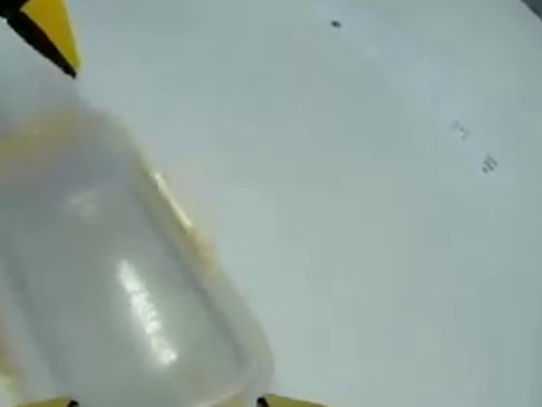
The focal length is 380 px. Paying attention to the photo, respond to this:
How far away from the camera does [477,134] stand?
1.124 feet

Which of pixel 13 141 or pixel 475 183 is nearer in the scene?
pixel 13 141

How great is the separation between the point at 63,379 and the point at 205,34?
1.032ft

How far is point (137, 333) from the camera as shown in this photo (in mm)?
204

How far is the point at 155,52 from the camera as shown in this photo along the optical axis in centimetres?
31.0

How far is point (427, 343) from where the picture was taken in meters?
0.237

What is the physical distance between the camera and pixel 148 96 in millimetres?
285

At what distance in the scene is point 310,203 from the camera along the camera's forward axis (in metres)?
0.266

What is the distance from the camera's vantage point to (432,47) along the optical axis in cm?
39.7

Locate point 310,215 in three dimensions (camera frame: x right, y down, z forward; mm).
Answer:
(27, 8, 262)

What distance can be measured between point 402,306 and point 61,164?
0.265 metres

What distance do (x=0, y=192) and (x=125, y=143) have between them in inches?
4.06

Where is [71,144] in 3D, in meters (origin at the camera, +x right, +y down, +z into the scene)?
(-0.147, -0.047, 0.253)

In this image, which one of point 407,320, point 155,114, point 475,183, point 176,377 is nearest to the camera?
point 176,377

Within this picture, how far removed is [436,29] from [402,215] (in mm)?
299

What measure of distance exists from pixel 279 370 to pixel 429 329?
113 mm

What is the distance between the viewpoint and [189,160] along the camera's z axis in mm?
264

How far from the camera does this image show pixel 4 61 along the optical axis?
0.283 metres

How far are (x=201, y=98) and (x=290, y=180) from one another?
0.098m

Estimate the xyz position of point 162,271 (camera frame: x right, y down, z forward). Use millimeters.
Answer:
(-67, 42, 224)

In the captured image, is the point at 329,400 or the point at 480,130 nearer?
the point at 329,400

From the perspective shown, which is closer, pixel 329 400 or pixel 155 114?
pixel 329 400

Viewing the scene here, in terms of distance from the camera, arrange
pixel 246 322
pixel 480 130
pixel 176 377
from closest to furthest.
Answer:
pixel 176 377
pixel 246 322
pixel 480 130
